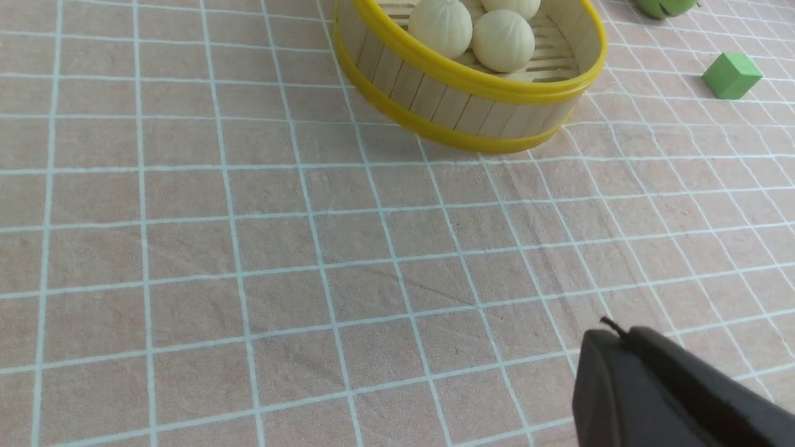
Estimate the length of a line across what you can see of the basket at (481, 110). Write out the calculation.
Real size: about 19.6 cm
Edge pixels: (348, 76), (596, 76)
Size in pixels = 596 - 348 = 248 px
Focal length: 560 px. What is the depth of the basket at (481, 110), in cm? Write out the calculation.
Depth = focal length * real size / size in pixels = 560 * 19.6 / 248 = 44.3 cm
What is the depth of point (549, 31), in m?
0.503
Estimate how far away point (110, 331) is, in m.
0.293
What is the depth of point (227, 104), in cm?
40.7
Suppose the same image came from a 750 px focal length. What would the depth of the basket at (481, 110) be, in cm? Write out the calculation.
Depth = focal length * real size / size in pixels = 750 * 19.6 / 248 = 59.3 cm
